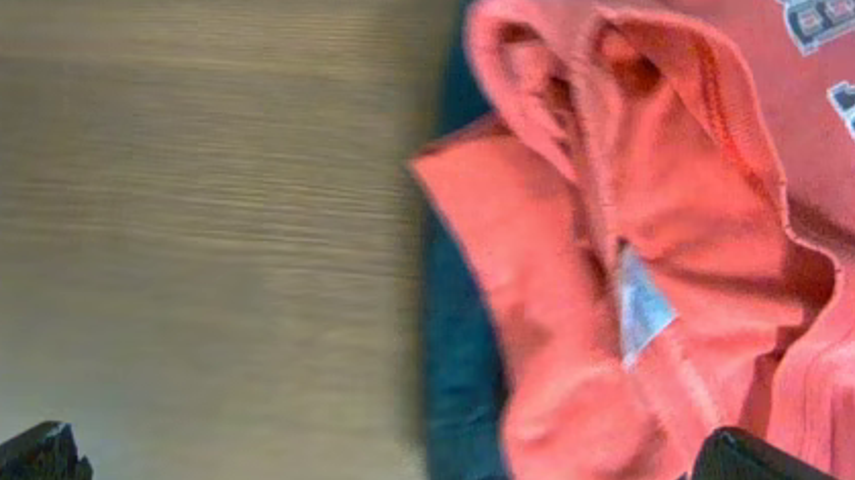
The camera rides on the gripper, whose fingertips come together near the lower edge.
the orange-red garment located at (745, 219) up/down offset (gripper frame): 1.2 inches down
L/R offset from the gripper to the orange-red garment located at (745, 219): 5.2 inches right
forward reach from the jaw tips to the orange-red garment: 5.9 inches
